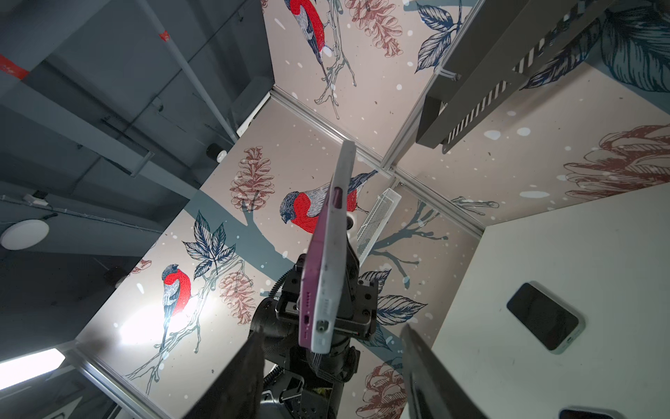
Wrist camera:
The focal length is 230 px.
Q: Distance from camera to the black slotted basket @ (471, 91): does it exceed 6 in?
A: Yep
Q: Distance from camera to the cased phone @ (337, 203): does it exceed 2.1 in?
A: Yep
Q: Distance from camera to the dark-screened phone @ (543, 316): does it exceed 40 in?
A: Nope
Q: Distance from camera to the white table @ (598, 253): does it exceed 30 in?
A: Nope
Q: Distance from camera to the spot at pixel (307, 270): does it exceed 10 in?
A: Nope
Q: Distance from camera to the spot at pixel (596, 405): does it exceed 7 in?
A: Yep
